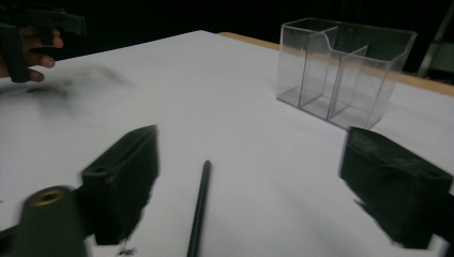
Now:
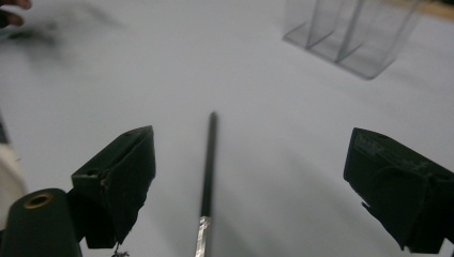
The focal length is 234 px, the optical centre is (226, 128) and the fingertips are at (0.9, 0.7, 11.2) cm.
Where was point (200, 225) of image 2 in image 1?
out of view
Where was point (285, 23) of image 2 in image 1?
[277, 86]
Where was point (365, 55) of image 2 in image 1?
[352, 114]
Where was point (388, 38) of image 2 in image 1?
[369, 98]
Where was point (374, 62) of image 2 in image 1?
[361, 120]
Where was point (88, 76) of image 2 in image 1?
[92, 124]
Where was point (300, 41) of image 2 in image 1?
[292, 101]
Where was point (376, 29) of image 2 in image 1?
[359, 93]
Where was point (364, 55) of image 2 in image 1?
[351, 114]
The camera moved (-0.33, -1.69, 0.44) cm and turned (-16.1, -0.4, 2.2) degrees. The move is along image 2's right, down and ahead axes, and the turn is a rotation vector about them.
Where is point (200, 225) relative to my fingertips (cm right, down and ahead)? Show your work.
Match in image 1: out of view, so can't triangulate
Estimated depth ≈ 16.7 cm
Right of the camera = (x - centre x) * depth / focal length = (200 - 226) * 16.7 / 234 = -1.9 cm
Down from the camera = (y - centre y) * depth / focal length = (225 - 128) * 16.7 / 234 = 6.9 cm
From the fingertips = (right, down, depth) - fingertips = (-1.9, 6.9, 16.7) - (0.9, 0.7, 11.2) = (-2.8, 6.2, 5.5) cm
Is that point where the fingertips would close? no
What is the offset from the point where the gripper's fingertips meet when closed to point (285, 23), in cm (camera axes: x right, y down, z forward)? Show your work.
Match in image 1: (277, 86)
Lens distortion: small, but the shift is too small to rely on once the turn is undone
Estimated depth ≈ 29.8 cm
Right of the camera = (x - centre x) * depth / focal length = (285 - 226) * 29.8 / 234 = 7.5 cm
Down from the camera = (y - centre y) * depth / focal length = (23 - 128) * 29.8 / 234 = -13.4 cm
From the fingertips = (right, down, depth) - fingertips = (7.5, -13.4, 29.8) - (0.9, 0.7, 11.2) = (6.6, -14.1, 18.6) cm
Is that point where the fingertips would close? no
